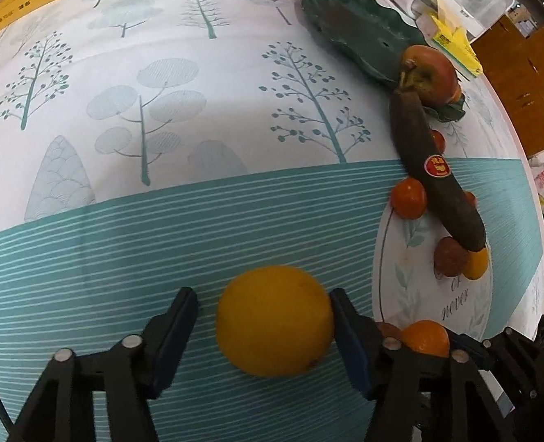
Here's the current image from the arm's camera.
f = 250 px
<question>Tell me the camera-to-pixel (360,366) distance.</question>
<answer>about 2.7 in</answer>
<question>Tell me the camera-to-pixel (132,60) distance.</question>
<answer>about 5.5 in</answer>
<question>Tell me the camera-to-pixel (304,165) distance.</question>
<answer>about 6.2 in</answer>
